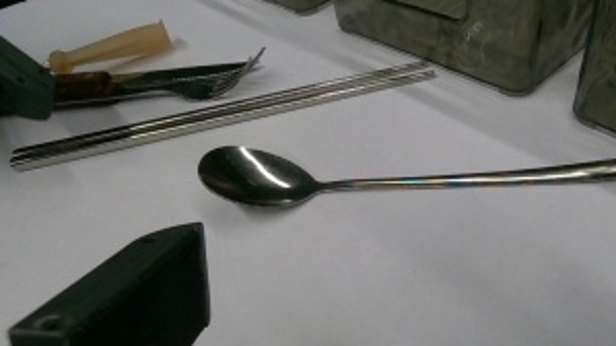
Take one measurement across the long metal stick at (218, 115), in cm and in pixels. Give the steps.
Actual size ≈ 24.2 cm
Opposite edges: (10, 161), (431, 70)
Size in the image = √((431 − 10)² + (161 − 70)²) = 431 px
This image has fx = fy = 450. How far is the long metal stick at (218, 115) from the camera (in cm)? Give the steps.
Depth = focal length × actual size ÷ size in the image = 450 × 24.2 ÷ 431 = 25.3 cm
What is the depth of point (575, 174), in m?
0.182
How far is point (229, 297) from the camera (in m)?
0.170
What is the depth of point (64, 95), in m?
0.283
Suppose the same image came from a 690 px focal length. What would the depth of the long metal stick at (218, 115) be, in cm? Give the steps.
Depth = focal length × actual size ÷ size in the image = 690 × 24.2 ÷ 431 = 38.7 cm
